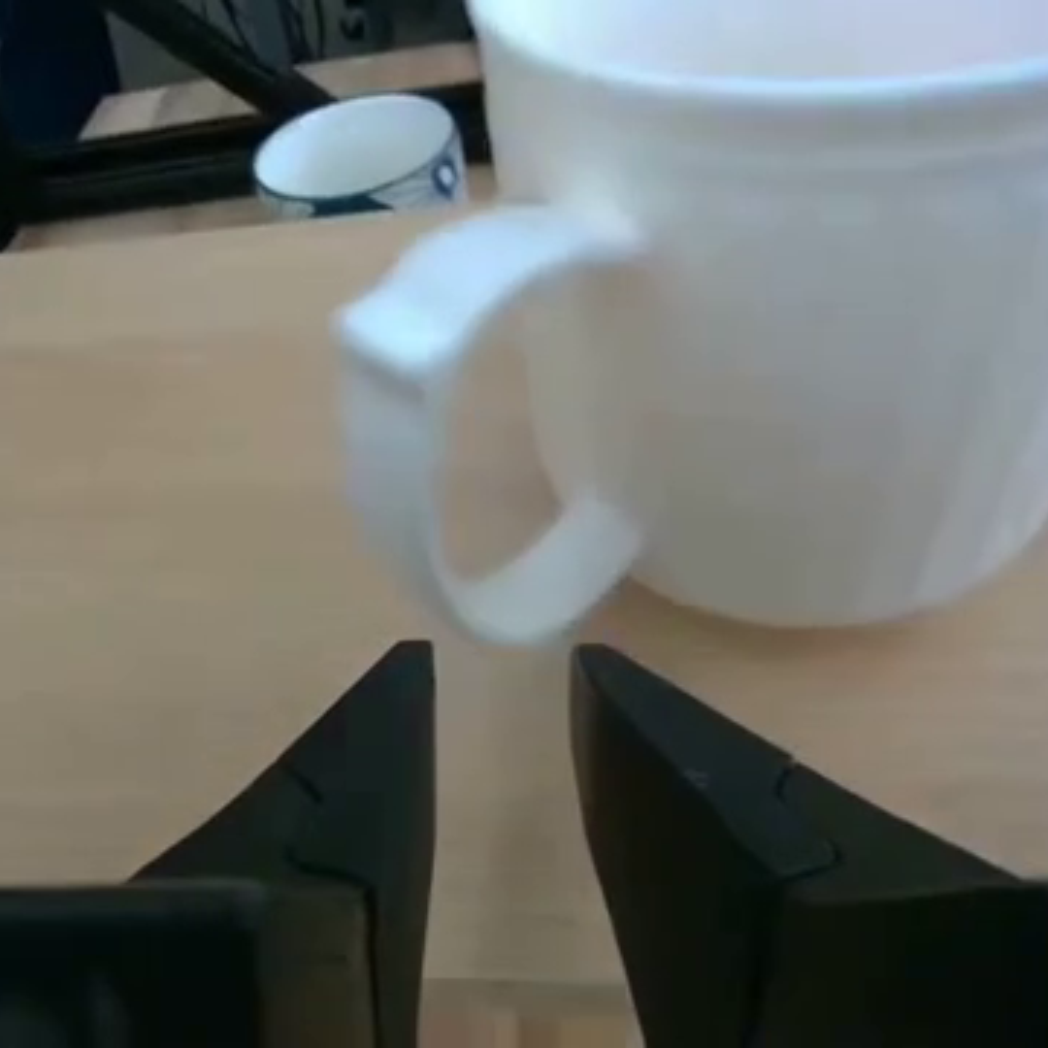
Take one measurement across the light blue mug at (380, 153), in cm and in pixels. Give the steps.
Actual span ≈ 8.4 cm
Edges: (254, 166), (462, 145)
Apparent span = √((462 - 254)² + (166 - 145)²) = 209 px
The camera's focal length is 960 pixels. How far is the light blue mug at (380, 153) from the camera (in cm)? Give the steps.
Depth = focal length · actual span / apparent span = 960 · 8.4 / 209 = 38.6 cm
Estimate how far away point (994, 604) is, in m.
0.146
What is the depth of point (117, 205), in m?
0.605
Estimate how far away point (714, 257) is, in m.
0.092
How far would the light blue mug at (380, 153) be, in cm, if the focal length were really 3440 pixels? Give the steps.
Depth = focal length · actual span / apparent span = 3440 · 8.4 / 209 = 138.3 cm
